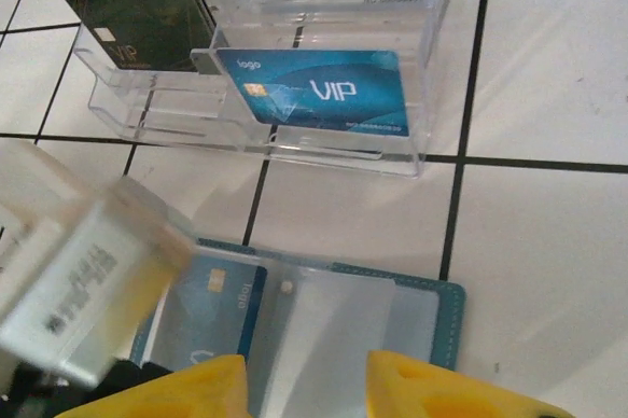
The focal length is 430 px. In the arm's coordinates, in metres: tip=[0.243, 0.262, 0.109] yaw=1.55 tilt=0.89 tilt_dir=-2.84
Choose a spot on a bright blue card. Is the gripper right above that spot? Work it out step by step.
Bright blue card: pixel (322, 91)
Going straight down, the gripper lands at: (391, 378)
Error right in the picture: about -0.012 m
Error up in the picture: about 0.123 m
Picture right, in the arm's axes = (cos(yaw), sin(yaw)) = (cos(1.55), sin(1.55)) = (0.021, 1.000)
Picture up, in the arm's axes = (-sin(yaw), cos(yaw)) = (-1.000, 0.021)
Move = error right * picture right + error up * picture up = -0.012 * (0.021, 1.000) + 0.123 * (-1.000, 0.021) = (-0.123, -0.009) m
Target = tip + move = (0.243, 0.262) + (-0.123, -0.009) = (0.120, 0.253) m
Length of the move = sqrt((-0.123)^2 + (-0.009)^2) = 0.123 m
Lined up (within 0.02 m)? 0.123 >= 0.02, so no
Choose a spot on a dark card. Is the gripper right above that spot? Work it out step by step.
Dark card: pixel (145, 21)
Going straight down, the gripper lands at: (391, 378)
Error right in the picture: about -0.095 m
Error up in the picture: about 0.172 m
Picture right, in the arm's axes = (cos(yaw), sin(yaw)) = (cos(1.55), sin(1.55)) = (0.021, 1.000)
Picture up, in the arm's axes = (-sin(yaw), cos(yaw)) = (-1.000, 0.021)
Move = error right * picture right + error up * picture up = -0.095 * (0.021, 1.000) + 0.172 * (-1.000, 0.021) = (-0.174, -0.091) m
Target = tip + move = (0.243, 0.262) + (-0.174, -0.091) = (0.069, 0.171) m
Length of the move = sqrt((-0.174)^2 + (-0.091)^2) = 0.196 m
Lined up (within 0.02 m)? 0.196 >= 0.02, so no
